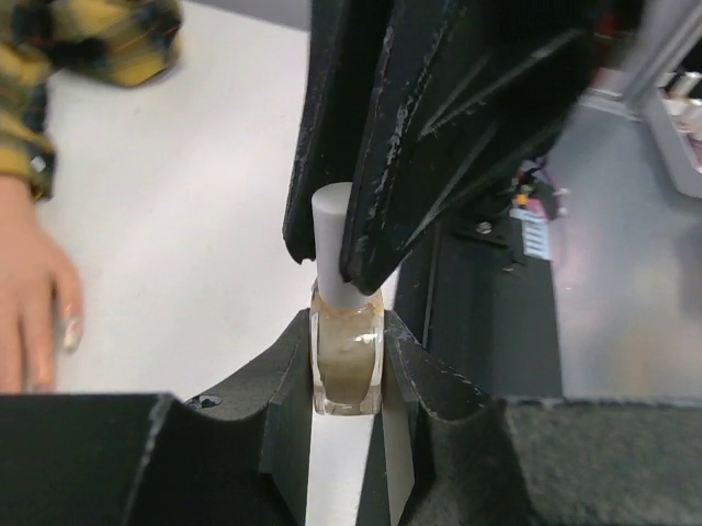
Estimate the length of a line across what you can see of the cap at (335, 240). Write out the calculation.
Actual size: about 3.4 cm
Edge pixels: (327, 185), (345, 307)
Size in pixels = sqrt((345 - 327)^2 + (307 - 185)^2) = 123 px
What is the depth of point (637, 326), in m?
0.448
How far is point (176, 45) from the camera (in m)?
0.547
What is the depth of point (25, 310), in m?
0.327
